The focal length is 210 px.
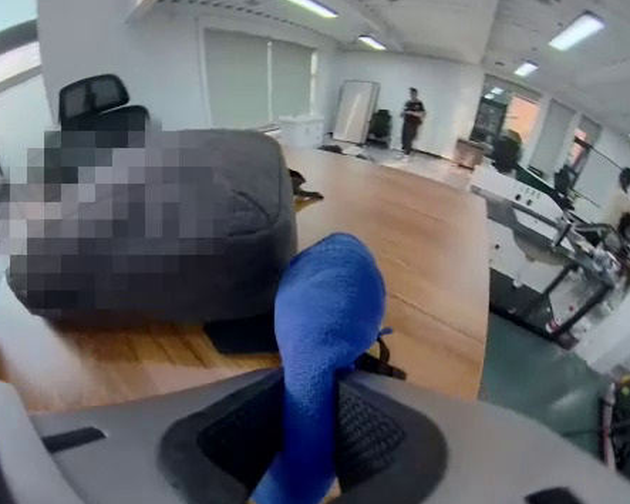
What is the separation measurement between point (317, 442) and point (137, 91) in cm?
409.0

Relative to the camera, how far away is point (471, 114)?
3.779 meters

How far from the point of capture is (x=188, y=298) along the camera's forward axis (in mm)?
150

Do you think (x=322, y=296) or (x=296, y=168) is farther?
(x=296, y=168)

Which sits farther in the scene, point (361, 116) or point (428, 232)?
point (361, 116)

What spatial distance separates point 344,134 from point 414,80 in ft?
7.430

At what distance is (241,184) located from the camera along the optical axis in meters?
0.146

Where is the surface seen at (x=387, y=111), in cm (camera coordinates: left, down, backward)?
(-183.8, -351.3, -479.9)

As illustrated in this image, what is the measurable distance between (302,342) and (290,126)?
4.732 meters

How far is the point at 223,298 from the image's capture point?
16.0 cm

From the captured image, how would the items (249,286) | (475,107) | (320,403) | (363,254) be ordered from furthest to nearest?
(475,107) → (249,286) → (363,254) → (320,403)

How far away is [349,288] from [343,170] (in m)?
0.551

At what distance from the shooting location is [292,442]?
0.080 meters

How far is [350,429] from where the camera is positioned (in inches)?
2.90

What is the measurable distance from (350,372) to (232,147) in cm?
21.5

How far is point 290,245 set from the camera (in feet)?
0.525

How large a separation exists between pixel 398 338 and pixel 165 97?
164.26 inches

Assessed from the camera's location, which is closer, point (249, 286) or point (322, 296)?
point (322, 296)

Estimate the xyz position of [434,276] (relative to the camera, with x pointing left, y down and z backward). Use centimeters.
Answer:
(-16.1, 3.2, -27.1)

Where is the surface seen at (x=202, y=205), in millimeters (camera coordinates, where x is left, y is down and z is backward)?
(72, -30, -127)

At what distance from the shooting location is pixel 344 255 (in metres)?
0.119

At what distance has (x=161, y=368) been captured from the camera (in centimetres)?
15.6

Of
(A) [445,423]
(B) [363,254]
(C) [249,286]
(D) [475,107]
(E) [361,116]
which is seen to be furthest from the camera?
(E) [361,116]
